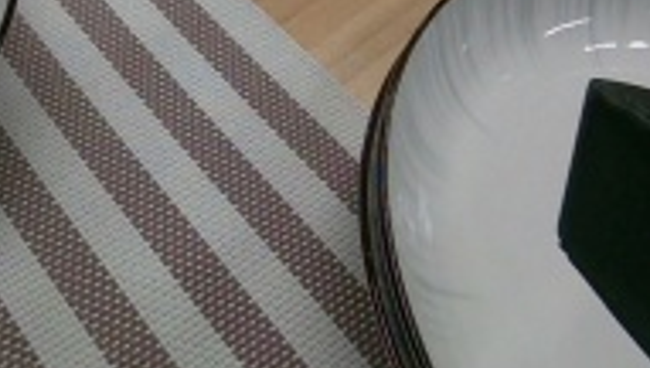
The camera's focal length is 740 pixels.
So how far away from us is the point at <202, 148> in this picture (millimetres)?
184 mm
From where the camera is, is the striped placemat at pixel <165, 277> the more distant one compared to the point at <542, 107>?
no
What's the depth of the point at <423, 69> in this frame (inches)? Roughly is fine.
7 in
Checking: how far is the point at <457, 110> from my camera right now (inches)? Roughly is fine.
7 in
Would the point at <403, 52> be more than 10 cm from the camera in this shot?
yes
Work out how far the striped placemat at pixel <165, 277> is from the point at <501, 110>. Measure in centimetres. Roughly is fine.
9 cm
